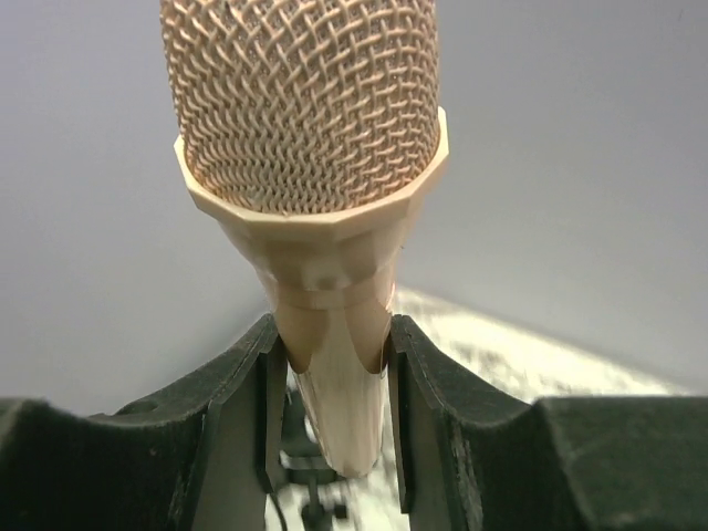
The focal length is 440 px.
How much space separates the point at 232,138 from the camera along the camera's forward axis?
6.2cm

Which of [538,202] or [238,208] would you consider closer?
[238,208]

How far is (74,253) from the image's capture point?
55.8 cm

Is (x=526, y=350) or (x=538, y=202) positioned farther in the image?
(x=526, y=350)

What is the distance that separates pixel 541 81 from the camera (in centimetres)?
52.5

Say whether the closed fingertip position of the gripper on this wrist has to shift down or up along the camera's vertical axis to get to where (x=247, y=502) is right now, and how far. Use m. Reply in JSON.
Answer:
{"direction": "down", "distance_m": 0.029}

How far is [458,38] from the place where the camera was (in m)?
0.548

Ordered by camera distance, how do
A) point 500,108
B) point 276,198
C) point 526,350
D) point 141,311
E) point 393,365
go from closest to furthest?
point 276,198
point 393,365
point 500,108
point 141,311
point 526,350

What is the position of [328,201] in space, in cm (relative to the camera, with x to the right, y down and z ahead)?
(-0.5, -1.0, 6.8)

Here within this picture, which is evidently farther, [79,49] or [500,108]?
[500,108]

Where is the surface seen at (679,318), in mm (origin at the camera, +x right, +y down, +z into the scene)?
(456, 71, 607)

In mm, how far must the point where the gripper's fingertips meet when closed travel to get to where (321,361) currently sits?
33

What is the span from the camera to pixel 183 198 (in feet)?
2.207

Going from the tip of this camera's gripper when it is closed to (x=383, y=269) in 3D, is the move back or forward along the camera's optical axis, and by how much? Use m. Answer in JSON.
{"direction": "back", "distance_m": 0.059}

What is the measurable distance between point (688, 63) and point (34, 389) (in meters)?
0.858

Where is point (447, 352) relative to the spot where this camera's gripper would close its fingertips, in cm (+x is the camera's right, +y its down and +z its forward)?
(15.6, 12.0, 57.0)

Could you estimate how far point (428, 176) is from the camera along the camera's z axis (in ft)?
0.244

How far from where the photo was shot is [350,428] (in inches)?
6.25

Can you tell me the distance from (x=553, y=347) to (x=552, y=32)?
0.467 m

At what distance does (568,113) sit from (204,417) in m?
0.583

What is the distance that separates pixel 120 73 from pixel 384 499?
2.073 ft

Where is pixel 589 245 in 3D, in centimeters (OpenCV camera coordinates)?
(33.3, -3.3, 61.9)

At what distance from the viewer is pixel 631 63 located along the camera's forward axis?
46.4 centimetres

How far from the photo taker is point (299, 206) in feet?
0.223

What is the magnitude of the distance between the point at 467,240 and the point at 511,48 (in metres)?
0.309

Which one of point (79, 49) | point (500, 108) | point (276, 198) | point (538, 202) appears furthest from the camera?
point (538, 202)

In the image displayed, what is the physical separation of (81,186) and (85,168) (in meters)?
0.023
